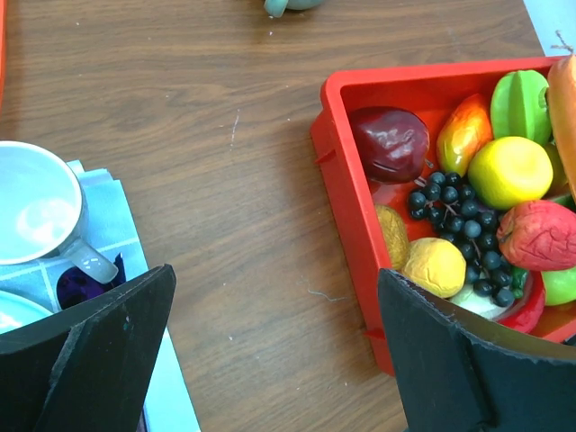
The point at (99, 259) or the tray @ (346, 180): which one is farther away from the camera?
Answer: tray @ (346, 180)
Distance of the point at (429, 70) relative to the tray @ (346, 180)? Measure in m. Just the number.
Answer: 0.148
Not the pixel distance, the real one: how far is the point at (264, 191) from the point at (514, 157)? Measure in m. Just the number.
Answer: 0.244
